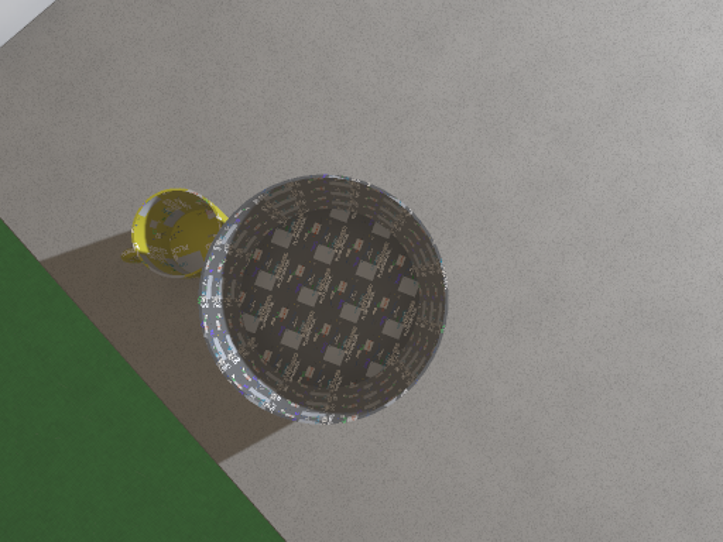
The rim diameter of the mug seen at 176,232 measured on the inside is 4 inches.
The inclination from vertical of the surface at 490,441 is 90 deg.
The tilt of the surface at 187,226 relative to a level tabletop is 1 deg.
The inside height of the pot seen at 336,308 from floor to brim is 7 inches.
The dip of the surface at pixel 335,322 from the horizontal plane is 0 deg.
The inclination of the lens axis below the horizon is 88 deg.
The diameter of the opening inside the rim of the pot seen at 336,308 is 9 inches.
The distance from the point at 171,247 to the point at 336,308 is 9 inches.
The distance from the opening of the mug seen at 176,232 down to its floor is 5 inches.
